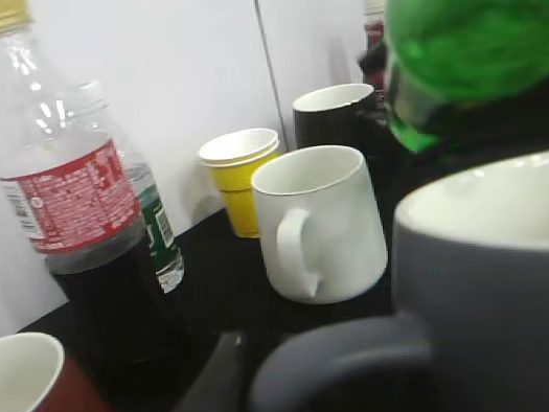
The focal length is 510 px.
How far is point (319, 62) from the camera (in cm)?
63.8
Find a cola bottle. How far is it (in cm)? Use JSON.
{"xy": [87, 210], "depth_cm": 26.1}
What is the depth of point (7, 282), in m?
0.407
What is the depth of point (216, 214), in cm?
52.1
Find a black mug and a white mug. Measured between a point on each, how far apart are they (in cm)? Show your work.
Black mug: pixel (334, 110), depth ≈ 50.2 cm
White mug: pixel (318, 225), depth ≈ 33.5 cm
Difference in the image plane ≈ 12.1 cm
Depth difference = 50.2 - 33.5 = 16.7 cm
Distance = sqrt(difference in the image plane^2 + depth difference^2) = sqrt(12.1^2 + 16.7^2) = 20.6 cm
